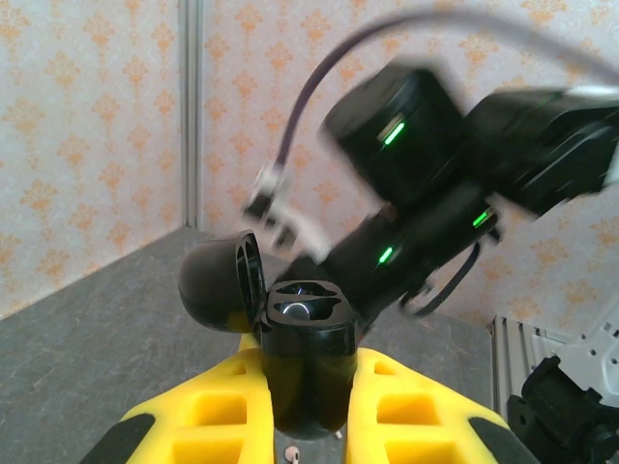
Straight-line distance, the black charging case at (309, 362) to the surface at (59, 413)?
1) 110.1 centimeters 2) 23.9 centimeters 3) 51.3 centimeters
=> 3
In this picture, how far from the camera is the surface at (148, 227)?
1) 85.0 centimeters 2) 41.8 centimeters
=> 1
Tell me the distance from the viewpoint to the black charging case at (309, 362).
1) 7.1 centimeters 2) 13.8 centimeters
=> 1
Tell me the distance from the viewpoint to the surface at (505, 389).
1) 31.0 centimeters 2) 57.1 centimeters 3) 16.9 centimeters
=> 2
i need the depth for the surface at (262, 397)
1) 15.6 centimeters 2) 23.8 centimeters 3) 6.7 centimeters 4) 10.2 centimeters
=> 3
Is the surface at (156, 321) or the surface at (59, 413) the nearer one?
1) the surface at (156, 321) 2) the surface at (59, 413)
=> 2
